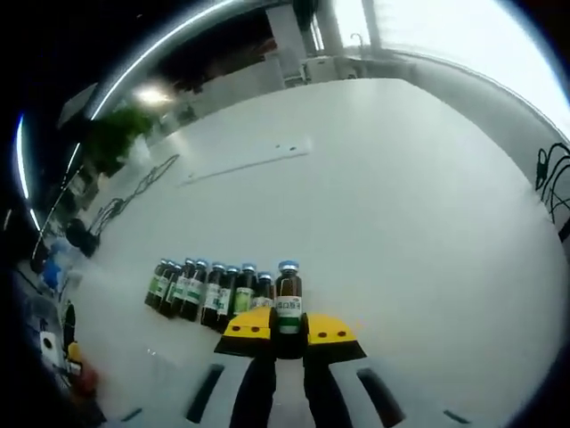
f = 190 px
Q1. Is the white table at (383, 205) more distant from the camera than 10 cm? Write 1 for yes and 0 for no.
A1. 1

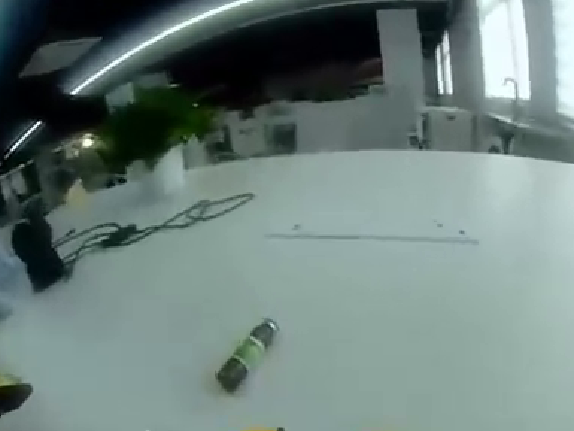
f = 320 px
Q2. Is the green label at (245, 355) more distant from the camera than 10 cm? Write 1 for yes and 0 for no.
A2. 1

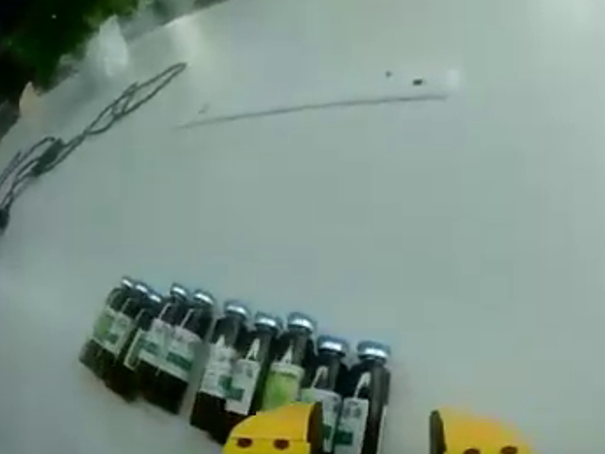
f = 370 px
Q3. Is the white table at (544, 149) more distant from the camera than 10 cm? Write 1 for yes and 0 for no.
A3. 1

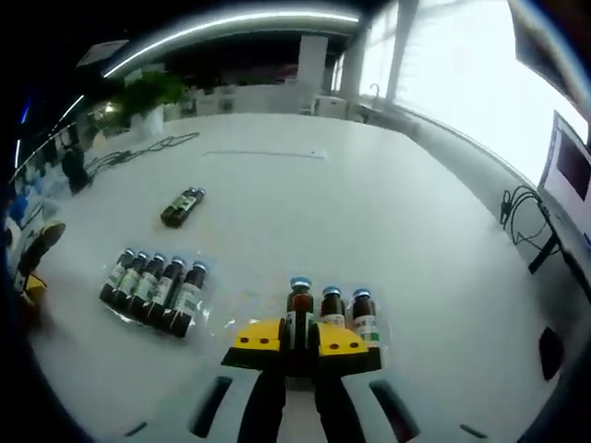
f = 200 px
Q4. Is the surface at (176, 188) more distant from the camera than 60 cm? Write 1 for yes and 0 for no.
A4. 0

